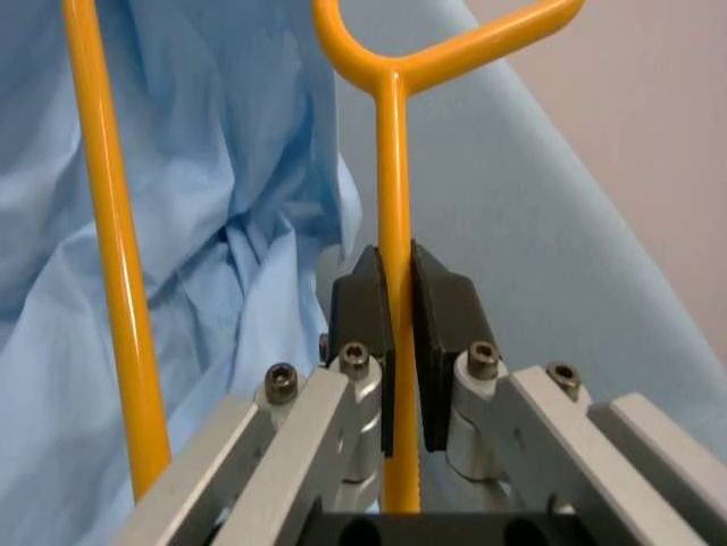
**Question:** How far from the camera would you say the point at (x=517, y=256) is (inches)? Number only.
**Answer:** 19.5

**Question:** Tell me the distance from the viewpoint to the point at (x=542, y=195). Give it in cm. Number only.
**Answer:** 48.5

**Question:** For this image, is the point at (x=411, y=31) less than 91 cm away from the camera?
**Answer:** Yes

